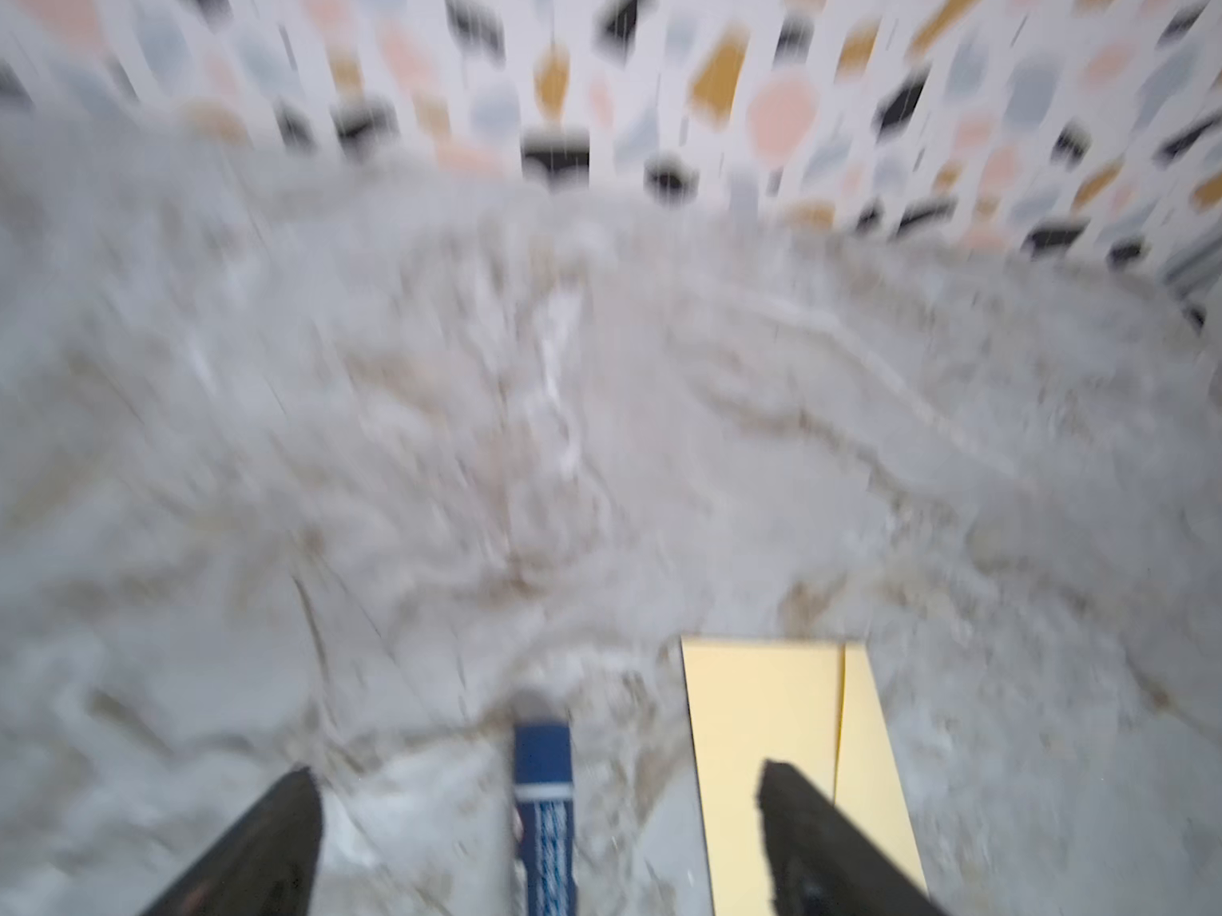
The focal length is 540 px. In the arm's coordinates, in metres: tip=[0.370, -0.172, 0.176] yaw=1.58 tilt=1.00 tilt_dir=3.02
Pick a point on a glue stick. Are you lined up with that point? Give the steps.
Glue stick: at (543, 822)
Spot straight below the gripper: (463, 821)
Offset right in the image ≈ 0.031 m
Offset up in the image ≈ 0.000 m
Image right, in the arm's axes = (cos(yaw), sin(yaw)) = (cos(1.58), sin(1.58)) = (-0.009, 1.000)
Image up, in the arm's axes = (-sin(yaw), cos(yaw)) = (-1.000, -0.009)
Move = offset right × image right + offset up × image up = 0.031 × (-0.009, 1.000) + 0.000 × (-1.000, -0.009) = (0.000, 0.031) m
Target = tip + move = (0.370, -0.172) + (0.000, 0.031) = (0.370, -0.141) m
Distance to move = √(0.000² + 0.031²) = 0.031 m
Lined up (within 0.02 m)? 0.031 ≥ 0.02, so no
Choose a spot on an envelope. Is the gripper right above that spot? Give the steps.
Envelope: at (766, 739)
Spot straight below the gripper: (463, 821)
Offset right in the image ≈ 0.148 m
Offset up in the image ≈ 0.032 m
Image right, in the arm's axes = (cos(yaw), sin(yaw)) = (cos(1.58), sin(1.58)) = (-0.009, 1.000)
Image up, in the arm's axes = (-sin(yaw), cos(yaw)) = (-1.000, -0.009)
Move = offset right × image right + offset up × image up = 0.148 × (-0.009, 1.000) + 0.032 × (-1.000, -0.009) = (-0.033, 0.148) m
Target = tip + move = (0.370, -0.172) + (-0.033, 0.148) = (0.337, -0.024) m
Distance to move = √((-0.033)² + 0.148²) = 0.152 m
Lined up (within 0.02 m)? 0.152 ≥ 0.02, so no
